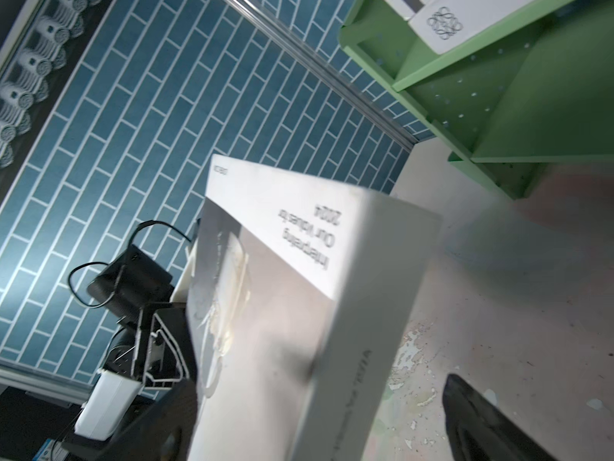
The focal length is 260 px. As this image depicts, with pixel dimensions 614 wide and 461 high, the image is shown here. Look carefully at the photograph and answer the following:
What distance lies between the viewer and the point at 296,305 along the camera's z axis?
0.089 meters

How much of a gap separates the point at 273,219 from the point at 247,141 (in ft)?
2.217

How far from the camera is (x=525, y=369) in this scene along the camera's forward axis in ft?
0.964

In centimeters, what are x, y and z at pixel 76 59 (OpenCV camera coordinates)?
(-52.1, -36.1, 62.3)

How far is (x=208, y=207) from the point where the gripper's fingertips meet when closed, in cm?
15.8

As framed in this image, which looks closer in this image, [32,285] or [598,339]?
[598,339]

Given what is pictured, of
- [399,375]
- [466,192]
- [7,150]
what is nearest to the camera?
[399,375]

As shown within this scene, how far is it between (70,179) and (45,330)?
1.165 ft

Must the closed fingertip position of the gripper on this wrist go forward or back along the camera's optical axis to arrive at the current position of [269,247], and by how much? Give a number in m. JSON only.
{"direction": "forward", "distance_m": 0.018}

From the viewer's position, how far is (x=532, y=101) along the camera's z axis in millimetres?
315

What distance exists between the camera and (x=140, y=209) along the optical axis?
68.0cm

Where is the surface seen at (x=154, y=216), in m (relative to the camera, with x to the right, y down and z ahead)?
(-0.395, -0.031, 0.689)

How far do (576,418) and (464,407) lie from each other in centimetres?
30.2

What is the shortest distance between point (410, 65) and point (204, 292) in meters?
0.306

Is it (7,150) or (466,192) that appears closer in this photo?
(466,192)

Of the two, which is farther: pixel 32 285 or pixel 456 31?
pixel 32 285

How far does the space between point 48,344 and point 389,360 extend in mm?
907

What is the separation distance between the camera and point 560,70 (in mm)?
301

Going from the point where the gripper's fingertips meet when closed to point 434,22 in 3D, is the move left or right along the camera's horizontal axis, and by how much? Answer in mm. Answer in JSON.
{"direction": "right", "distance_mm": 98}

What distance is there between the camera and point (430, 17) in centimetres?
20.5

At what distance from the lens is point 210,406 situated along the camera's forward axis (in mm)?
139

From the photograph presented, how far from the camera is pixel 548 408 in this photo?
0.261 meters

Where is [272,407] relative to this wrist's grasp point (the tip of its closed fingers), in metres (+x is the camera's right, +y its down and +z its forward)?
(-0.015, 0.007, 0.001)

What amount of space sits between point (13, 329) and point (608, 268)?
1112mm

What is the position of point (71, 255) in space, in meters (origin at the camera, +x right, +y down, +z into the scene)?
(-0.573, 0.058, 0.652)

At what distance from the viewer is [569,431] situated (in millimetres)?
240

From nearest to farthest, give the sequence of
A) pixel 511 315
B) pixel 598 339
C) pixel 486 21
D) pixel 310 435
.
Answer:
pixel 310 435 → pixel 486 21 → pixel 598 339 → pixel 511 315
